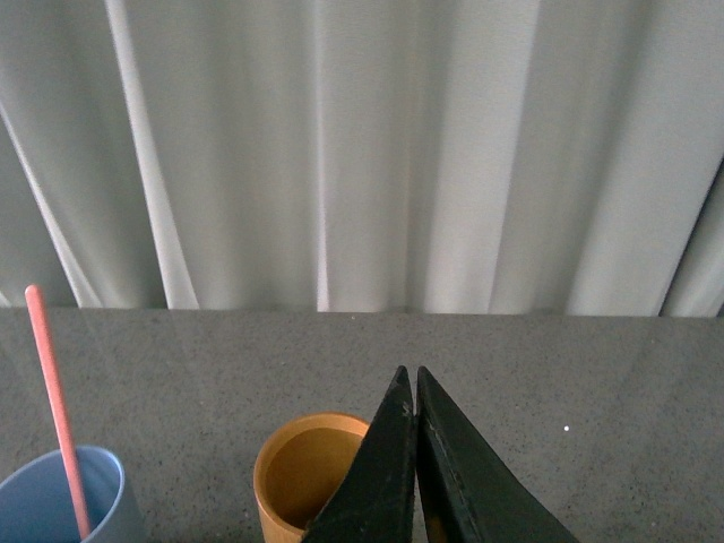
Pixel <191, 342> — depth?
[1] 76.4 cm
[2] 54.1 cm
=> [2]
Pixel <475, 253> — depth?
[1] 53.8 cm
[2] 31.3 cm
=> [1]
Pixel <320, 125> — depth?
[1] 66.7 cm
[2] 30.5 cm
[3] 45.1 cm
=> [3]
